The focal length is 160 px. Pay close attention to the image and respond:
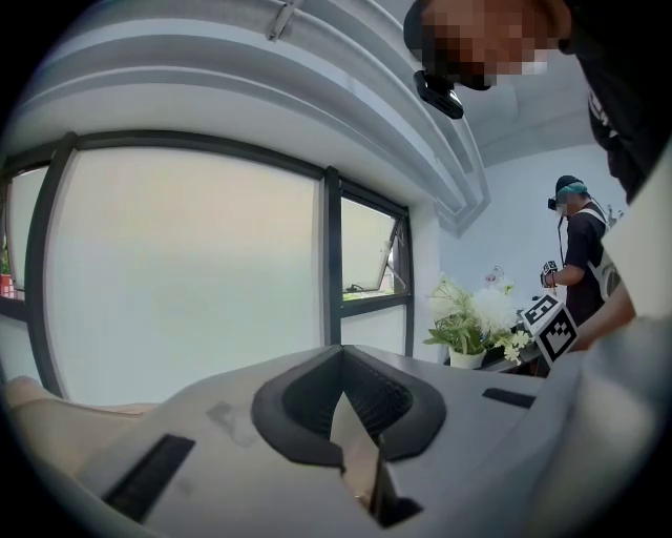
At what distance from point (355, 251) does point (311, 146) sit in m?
0.800

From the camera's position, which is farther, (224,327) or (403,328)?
(403,328)

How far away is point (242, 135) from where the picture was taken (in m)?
0.562

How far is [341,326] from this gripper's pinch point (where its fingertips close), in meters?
0.920

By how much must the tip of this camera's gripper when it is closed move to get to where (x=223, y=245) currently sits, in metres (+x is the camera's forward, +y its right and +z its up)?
(0.518, -0.532, 0.157)

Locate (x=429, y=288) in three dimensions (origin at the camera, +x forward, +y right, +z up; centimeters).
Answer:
(129.0, 81.2, -18.1)

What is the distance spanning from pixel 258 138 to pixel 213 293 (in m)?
0.771

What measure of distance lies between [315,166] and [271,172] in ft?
0.885

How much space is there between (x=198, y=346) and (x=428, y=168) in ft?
6.355

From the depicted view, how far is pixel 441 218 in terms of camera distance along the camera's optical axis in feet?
4.990

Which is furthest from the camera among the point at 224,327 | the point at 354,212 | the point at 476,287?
the point at 476,287

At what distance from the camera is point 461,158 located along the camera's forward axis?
1.709 metres

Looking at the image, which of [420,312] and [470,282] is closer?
[420,312]

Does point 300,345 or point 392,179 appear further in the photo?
point 392,179

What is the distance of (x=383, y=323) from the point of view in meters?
1.236

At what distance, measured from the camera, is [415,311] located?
139.2 centimetres

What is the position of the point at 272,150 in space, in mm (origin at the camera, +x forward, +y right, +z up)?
(706, -355, 633)

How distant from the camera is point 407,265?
143.0 cm

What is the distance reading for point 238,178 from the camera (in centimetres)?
67.0

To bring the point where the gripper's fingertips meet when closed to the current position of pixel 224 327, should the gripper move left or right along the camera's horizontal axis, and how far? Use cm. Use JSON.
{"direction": "left", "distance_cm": 52.4}

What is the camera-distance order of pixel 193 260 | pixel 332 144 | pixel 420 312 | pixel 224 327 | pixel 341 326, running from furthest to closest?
pixel 420 312 > pixel 341 326 > pixel 332 144 > pixel 224 327 > pixel 193 260

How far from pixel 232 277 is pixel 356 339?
85.7 cm

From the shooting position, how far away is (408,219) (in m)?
1.452

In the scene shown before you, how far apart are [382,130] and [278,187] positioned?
0.745 m

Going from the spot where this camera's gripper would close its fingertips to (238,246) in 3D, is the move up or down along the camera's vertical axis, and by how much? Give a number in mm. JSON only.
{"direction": "up", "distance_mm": 155}

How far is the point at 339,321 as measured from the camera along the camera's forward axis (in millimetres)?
884

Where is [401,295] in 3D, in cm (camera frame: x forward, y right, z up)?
(133.8, 55.9, -24.5)
